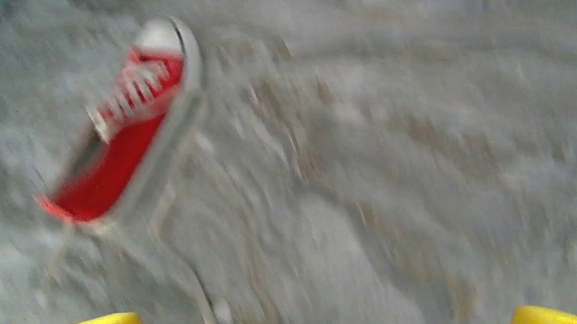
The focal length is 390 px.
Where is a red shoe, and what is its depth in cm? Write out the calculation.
Location: (159, 79)
Edge pixels: (65, 219), (190, 31)
Span in the image = √((190 - 65)² + (219 - 31)²) = 226 px
Real span ≈ 24.3 cm
Depth = focal length · real span / span in the image = 390 · 24.3 / 226 = 41.9 cm
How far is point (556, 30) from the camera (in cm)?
37.3
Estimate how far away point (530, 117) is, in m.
0.34
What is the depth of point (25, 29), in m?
0.58
